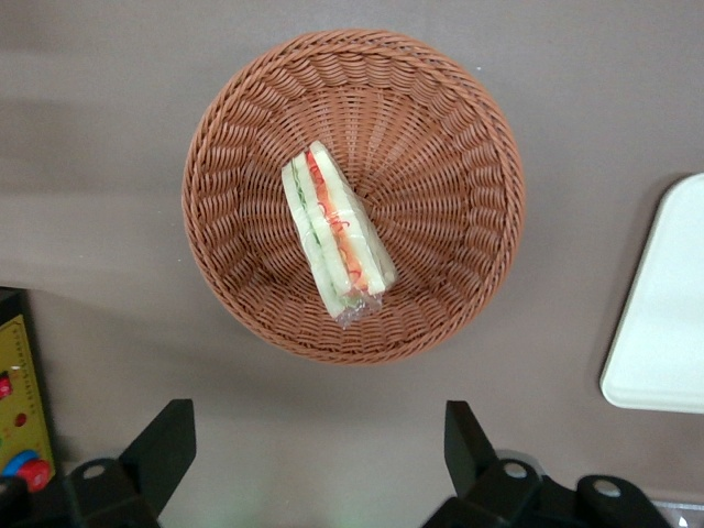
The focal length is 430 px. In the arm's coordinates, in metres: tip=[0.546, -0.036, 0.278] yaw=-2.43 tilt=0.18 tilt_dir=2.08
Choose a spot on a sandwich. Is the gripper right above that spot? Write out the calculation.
Sandwich: pixel (336, 230)
Spot straight below the gripper: (345, 265)
Offset right in the image ≈ -0.008 m
Offset up in the image ≈ 0.021 m
Image right, in the arm's axes = (cos(yaw), sin(yaw)) = (cos(-2.43), sin(-2.43)) = (-0.757, -0.653)
Image up, in the arm's axes = (-sin(yaw), cos(yaw)) = (0.653, -0.757)
Move = offset right × image right + offset up × image up = -0.008 × (-0.757, -0.653) + 0.021 × (0.653, -0.757) = (0.020, -0.011) m
Target = tip + move = (0.546, -0.036) + (0.020, -0.011) = (0.566, -0.047) m
Distance to move = √(0.020² + (-0.011)²) = 0.023 m
Lined up (within 0.02 m)? 0.023 ≥ 0.02, so no
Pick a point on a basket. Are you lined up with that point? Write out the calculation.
Basket: pixel (462, 187)
Spot straight below the gripper: (345, 265)
Offset right in the image ≈ 0.104 m
Offset up in the image ≈ 0.042 m
Image right, in the arm's axes = (cos(yaw), sin(yaw)) = (cos(-2.43), sin(-2.43)) = (-0.757, -0.653)
Image up, in the arm's axes = (-sin(yaw), cos(yaw)) = (0.653, -0.757)
Move = offset right × image right + offset up × image up = 0.104 × (-0.757, -0.653) + 0.042 × (0.653, -0.757) = (-0.051, -0.100) m
Target = tip + move = (0.546, -0.036) + (-0.051, -0.100) = (0.495, -0.136) m
Distance to move = √((-0.051)² + (-0.100)²) = 0.112 m
Lined up (within 0.02 m)? 0.112 ≥ 0.02, so no
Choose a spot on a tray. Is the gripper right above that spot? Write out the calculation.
Tray: pixel (666, 320)
Spot straight below the gripper: (345, 265)
Offset right in the image ≈ 0.336 m
Offset up in the image ≈ -0.102 m
Image right, in the arm's axes = (cos(yaw), sin(yaw)) = (cos(-2.43), sin(-2.43)) = (-0.757, -0.653)
Image up, in the arm's axes = (-sin(yaw), cos(yaw)) = (0.653, -0.757)
Move = offset right × image right + offset up × image up = 0.336 × (-0.757, -0.653) + (-0.102) × (0.653, -0.757) = (-0.321, -0.142) m
Target = tip + move = (0.546, -0.036) + (-0.321, -0.142) = (0.225, -0.178) m
Distance to move = √((-0.321)² + (-0.142)²) = 0.351 m
Lined up (within 0.02 m)? 0.351 ≥ 0.02, so no
